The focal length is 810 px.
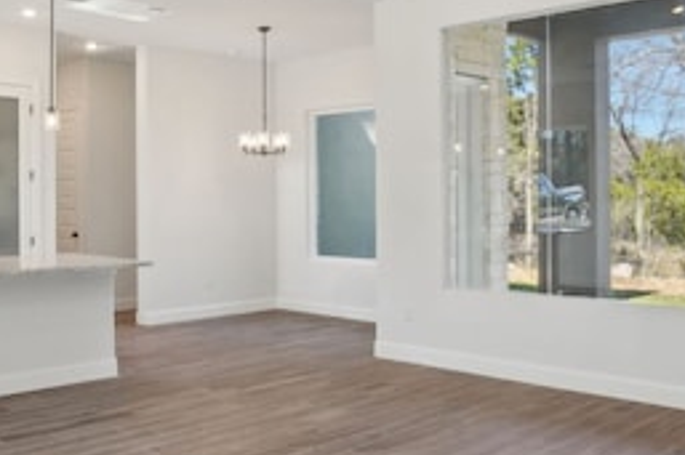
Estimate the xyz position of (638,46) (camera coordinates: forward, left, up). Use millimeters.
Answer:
(5693, -1976, 1233)

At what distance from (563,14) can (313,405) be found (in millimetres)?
3260

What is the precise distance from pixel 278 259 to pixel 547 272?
456 centimetres

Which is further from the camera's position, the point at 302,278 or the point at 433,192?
the point at 302,278

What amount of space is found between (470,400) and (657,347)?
126 centimetres

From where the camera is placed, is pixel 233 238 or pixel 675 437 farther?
pixel 233 238

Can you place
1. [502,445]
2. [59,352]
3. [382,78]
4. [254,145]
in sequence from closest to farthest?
[502,445], [59,352], [382,78], [254,145]

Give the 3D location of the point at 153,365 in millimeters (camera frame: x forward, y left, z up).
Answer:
(6495, 1550, -1118)

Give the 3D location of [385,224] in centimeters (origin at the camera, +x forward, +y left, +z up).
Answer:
(683, -33, 3)

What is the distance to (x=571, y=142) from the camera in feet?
19.7

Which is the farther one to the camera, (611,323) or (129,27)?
(129,27)

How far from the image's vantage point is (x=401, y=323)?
681cm

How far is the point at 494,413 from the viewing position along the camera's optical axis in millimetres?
5201

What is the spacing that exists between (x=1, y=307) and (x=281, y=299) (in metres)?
4.83

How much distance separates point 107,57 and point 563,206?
18.9ft

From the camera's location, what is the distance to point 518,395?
5715 mm

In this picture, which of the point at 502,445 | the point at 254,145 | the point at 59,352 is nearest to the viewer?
the point at 502,445

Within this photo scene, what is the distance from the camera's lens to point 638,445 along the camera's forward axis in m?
4.63

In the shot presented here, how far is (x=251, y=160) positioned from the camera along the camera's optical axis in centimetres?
976

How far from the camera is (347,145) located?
941 cm

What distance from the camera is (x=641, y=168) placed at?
5755 mm

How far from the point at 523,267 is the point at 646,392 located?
1200mm

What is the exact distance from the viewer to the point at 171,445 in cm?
442
